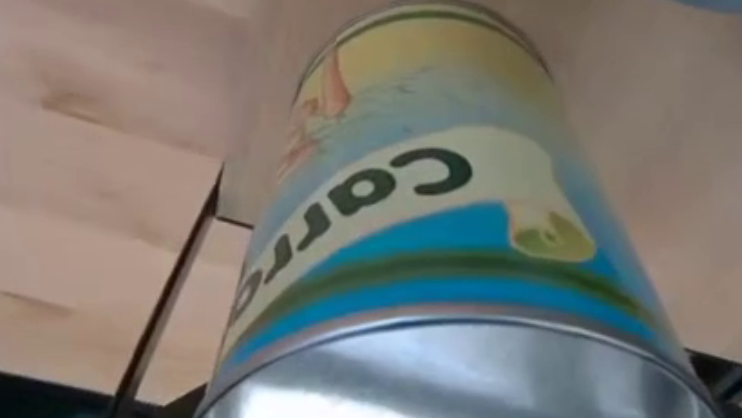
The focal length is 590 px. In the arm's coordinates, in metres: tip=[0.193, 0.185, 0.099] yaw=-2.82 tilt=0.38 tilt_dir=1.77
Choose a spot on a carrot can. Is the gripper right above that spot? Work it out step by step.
Carrot can: at (447, 303)
Spot straight below the gripper: (447, 388)
Gap right in the picture ~ -0.003 m
Gap up in the picture ~ 0.043 m
Picture right, in the arm's axes = (cos(yaw), sin(yaw)) = (cos(-2.82), sin(-2.82)) = (-0.949, -0.316)
Picture up, in the arm's axes = (-sin(yaw), cos(yaw)) = (0.316, -0.949)
Move = gap right * picture right + gap up * picture up = -0.003 * (-0.949, -0.316) + 0.043 * (0.316, -0.949) = (0.016, -0.040) m
Goal = tip + move = (0.193, 0.185) + (0.016, -0.040) = (0.209, 0.145) m
Distance to move = sqrt(0.016**2 + (-0.040)**2) = 0.043 m
Lined up (within 0.02 m)? 0.043 >= 0.02, so no
